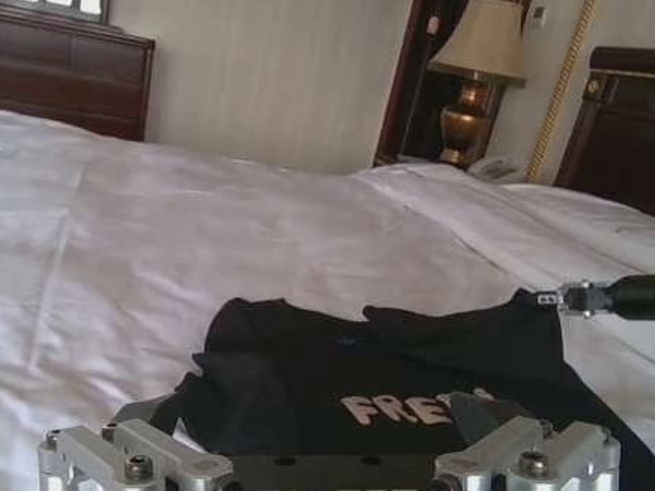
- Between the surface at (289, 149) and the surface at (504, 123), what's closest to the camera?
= surface at (504, 123)
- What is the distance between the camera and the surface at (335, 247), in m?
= 1.07
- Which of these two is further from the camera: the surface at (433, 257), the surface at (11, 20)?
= surface at (11, 20)
